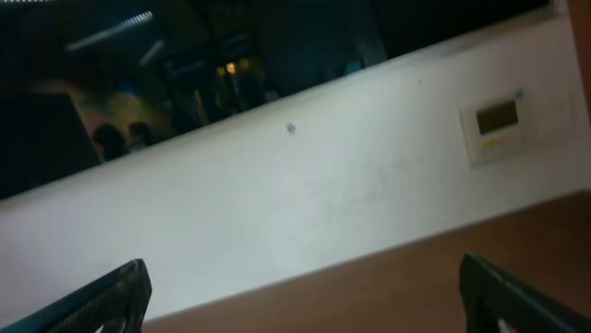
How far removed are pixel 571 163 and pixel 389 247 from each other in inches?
17.02

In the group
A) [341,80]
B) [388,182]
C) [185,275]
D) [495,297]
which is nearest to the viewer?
[495,297]

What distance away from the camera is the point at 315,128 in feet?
2.076

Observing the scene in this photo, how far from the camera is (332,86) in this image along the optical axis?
2.027 ft

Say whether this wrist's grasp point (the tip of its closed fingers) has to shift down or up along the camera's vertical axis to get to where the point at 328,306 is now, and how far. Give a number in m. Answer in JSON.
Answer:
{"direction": "down", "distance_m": 0.238}

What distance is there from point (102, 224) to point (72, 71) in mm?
341

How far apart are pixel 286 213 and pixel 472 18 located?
0.557 metres

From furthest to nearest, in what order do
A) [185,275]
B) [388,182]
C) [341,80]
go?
1. [185,275]
2. [388,182]
3. [341,80]

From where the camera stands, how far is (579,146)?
63.8cm

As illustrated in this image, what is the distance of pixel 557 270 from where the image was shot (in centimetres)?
48.2

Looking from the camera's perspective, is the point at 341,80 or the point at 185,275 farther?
the point at 185,275

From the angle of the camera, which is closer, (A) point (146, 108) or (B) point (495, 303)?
(B) point (495, 303)

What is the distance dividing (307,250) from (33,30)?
75.0 cm

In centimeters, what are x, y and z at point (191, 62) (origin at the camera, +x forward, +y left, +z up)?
(62.7, 21.3, 21.7)

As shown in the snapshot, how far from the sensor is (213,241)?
0.691m

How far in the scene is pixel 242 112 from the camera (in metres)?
0.647

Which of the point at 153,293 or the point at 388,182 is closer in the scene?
the point at 388,182

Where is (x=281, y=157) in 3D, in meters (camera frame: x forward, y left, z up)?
(0.647, 0.025, 0.017)

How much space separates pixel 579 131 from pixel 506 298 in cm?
79.4

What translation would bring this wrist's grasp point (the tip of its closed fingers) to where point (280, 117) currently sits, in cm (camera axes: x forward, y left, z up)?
(53.4, 2.6, 13.7)

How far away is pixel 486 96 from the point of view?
0.614 metres

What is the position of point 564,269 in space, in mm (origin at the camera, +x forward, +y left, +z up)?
(479, -438, -167)

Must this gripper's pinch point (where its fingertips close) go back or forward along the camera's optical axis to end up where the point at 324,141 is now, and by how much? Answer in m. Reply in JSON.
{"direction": "forward", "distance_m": 0.543}

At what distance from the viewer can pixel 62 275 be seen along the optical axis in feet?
2.337

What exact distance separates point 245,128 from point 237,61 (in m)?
0.139

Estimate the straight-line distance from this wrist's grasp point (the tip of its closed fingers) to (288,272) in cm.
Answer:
65.0

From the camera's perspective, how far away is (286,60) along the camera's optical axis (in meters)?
0.623
